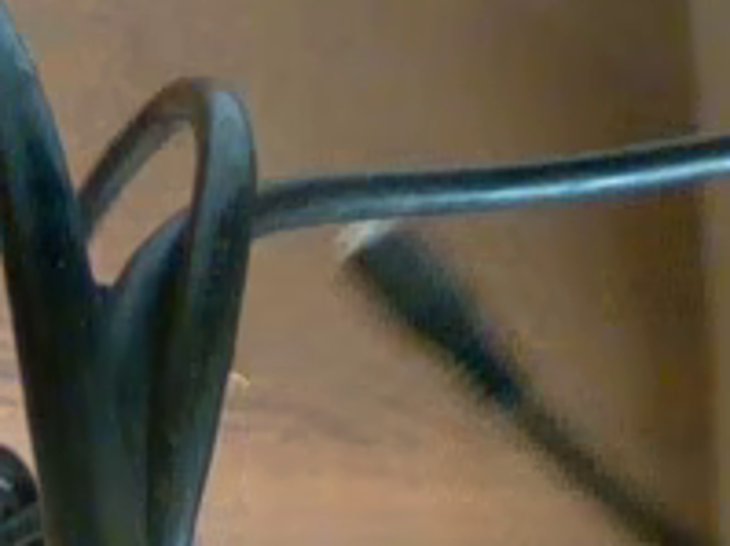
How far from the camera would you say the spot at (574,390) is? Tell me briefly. The spot at (574,390) sits about 76.3 cm away.
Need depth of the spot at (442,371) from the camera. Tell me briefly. Around 65.0 cm.
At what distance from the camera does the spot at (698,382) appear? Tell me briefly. The camera is 91.0 cm from the spot at (698,382).
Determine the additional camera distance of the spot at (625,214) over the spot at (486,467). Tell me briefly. I'd say 17.5 cm.
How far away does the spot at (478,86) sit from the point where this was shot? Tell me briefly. It's 71.9 cm away.
